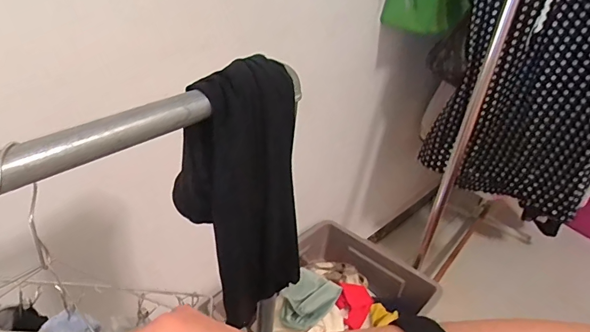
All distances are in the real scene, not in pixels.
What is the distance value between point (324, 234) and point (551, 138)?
623 mm

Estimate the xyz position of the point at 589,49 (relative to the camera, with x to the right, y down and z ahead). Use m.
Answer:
(0.617, -0.245, 0.987)

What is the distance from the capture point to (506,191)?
1218 mm

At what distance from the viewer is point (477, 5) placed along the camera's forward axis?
1.088 m

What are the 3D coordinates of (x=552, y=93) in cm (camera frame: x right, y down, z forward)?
(59.2, -16.7, 106.9)

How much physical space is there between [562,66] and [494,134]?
0.211 meters

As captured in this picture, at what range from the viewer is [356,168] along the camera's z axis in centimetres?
143.3

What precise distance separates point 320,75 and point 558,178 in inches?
26.23

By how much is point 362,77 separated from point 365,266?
0.543 meters

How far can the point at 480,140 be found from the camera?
1173 mm

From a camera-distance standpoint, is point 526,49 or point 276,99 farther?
point 526,49

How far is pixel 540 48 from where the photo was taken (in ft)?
3.465

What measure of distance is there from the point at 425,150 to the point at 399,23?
1.197 ft

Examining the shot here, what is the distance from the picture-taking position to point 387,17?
117.2cm

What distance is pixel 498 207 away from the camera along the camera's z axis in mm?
1909

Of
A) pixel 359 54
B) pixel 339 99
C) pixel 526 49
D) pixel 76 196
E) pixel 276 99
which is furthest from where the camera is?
pixel 339 99

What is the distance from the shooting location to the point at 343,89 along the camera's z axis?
128.6 cm

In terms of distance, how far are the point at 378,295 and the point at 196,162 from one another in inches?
40.18

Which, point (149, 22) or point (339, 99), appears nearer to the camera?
point (149, 22)

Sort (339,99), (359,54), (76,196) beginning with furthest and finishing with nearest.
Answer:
1. (339,99)
2. (359,54)
3. (76,196)

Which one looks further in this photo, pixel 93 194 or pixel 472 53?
pixel 472 53

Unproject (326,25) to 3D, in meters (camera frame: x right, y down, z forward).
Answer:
(0.083, -0.391, 1.206)

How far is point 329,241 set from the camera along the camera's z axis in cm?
128.9
